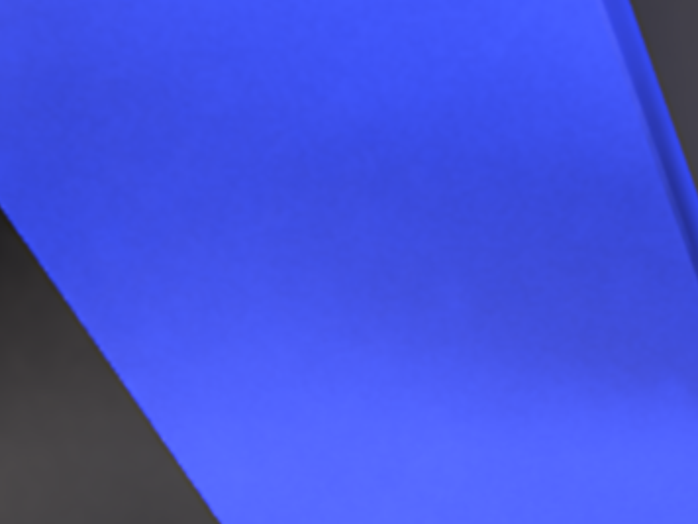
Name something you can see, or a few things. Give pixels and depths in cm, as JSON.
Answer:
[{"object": "block", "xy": [322, 136], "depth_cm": 10.0}]

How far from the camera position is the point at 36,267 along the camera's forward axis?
0.201m

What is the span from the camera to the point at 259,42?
9.6cm

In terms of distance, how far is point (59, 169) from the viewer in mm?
105

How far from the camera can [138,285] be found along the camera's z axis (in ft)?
0.364

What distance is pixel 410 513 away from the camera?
0.124 meters
